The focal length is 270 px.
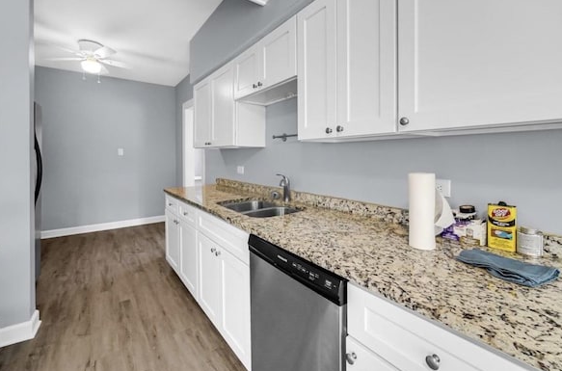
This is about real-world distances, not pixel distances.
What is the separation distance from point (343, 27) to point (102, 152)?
188 inches

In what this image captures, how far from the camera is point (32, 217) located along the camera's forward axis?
77.0 inches

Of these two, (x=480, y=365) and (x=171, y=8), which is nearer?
(x=480, y=365)

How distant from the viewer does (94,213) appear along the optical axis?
468cm

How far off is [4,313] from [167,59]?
11.4 feet

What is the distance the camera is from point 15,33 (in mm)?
1820

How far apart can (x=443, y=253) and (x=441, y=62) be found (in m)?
0.68

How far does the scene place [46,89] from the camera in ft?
13.8

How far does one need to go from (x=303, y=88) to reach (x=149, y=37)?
2753 mm

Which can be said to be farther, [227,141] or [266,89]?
[227,141]

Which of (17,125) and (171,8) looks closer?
(17,125)

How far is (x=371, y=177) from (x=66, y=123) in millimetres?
4908

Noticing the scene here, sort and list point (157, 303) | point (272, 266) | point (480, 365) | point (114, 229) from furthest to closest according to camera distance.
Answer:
point (114, 229) > point (157, 303) > point (272, 266) > point (480, 365)

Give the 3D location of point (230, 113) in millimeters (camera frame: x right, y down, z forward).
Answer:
(-444, -645, 2415)

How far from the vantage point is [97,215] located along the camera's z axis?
15.4 feet

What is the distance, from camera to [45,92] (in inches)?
166

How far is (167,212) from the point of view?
2919 millimetres

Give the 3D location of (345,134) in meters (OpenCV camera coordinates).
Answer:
(0.32, -0.25, 1.31)

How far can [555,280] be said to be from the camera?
2.45 feet

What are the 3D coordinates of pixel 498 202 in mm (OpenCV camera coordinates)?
(854, 67, 1034)

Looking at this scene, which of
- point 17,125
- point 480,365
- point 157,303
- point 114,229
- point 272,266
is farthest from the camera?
point 114,229

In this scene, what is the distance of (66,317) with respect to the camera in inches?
84.9

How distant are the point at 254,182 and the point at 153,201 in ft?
11.0
